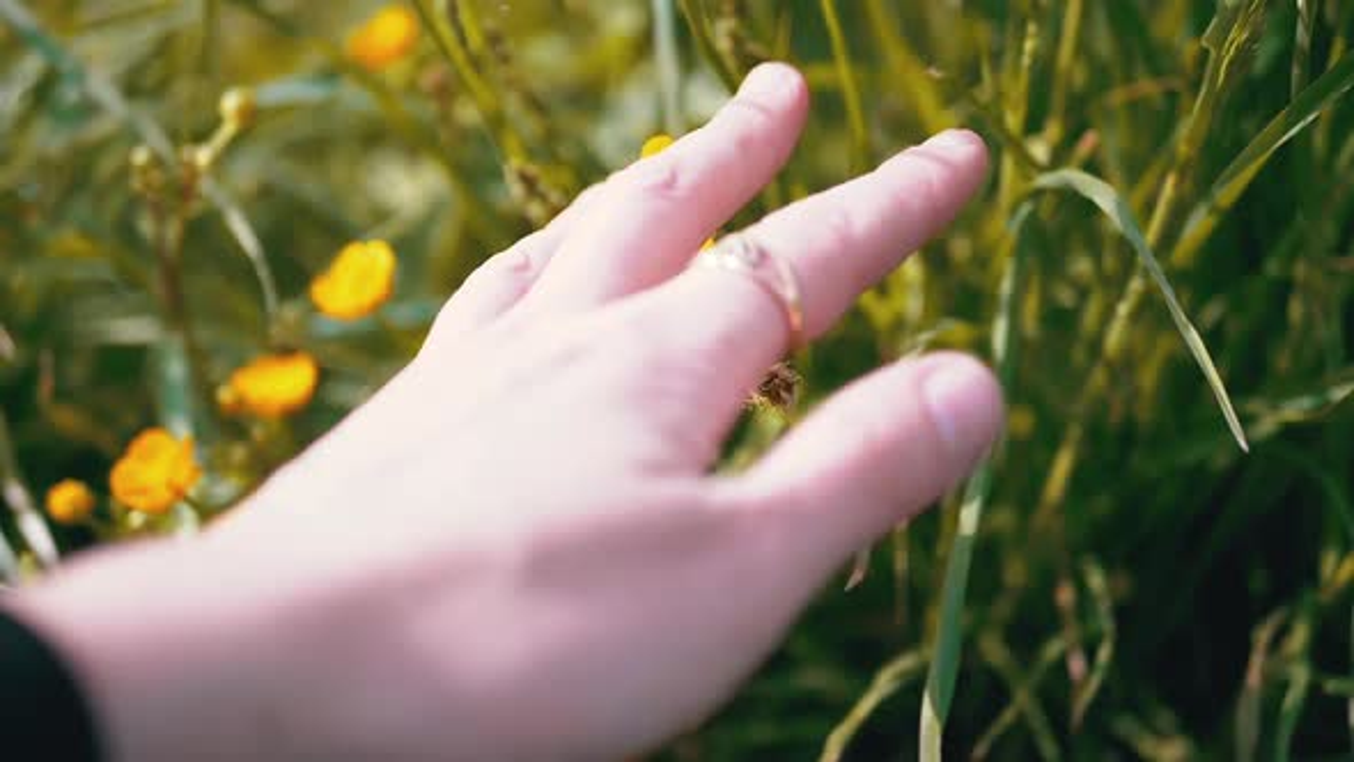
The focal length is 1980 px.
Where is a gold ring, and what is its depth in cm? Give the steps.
Pixel: (760, 274)
Endpoints: (719, 239), (802, 315)
Size in the image = sqrt((802 - 719)^2 + (315 - 239)^2) = 113 px
True size: about 1.9 cm
Depth = focal length * true size / size in the image = 1980 * 1.9 / 113 = 33.3 cm
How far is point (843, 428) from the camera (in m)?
0.305
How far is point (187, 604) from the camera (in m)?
0.277
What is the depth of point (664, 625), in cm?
29.1
